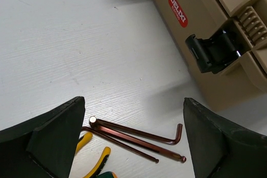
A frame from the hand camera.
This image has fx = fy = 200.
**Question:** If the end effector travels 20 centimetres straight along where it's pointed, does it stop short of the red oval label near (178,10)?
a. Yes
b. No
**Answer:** a

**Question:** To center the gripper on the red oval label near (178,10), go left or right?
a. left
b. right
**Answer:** b

